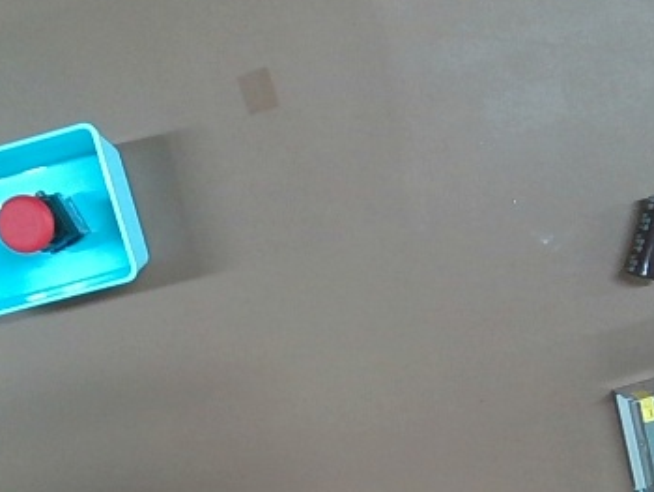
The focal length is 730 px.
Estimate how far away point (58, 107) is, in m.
0.54
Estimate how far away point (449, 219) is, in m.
0.56
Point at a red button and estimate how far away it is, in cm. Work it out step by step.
Location: (23, 219)
Endpoints: (5, 203), (47, 246)
Apparent size = √((47 − 5)² + (246 − 203)²) = 60 px
True size ≈ 3.8 cm
Depth = focal length × true size ÷ apparent size = 730 × 3.8 ÷ 60 = 46.2 cm
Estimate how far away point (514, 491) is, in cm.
59.4
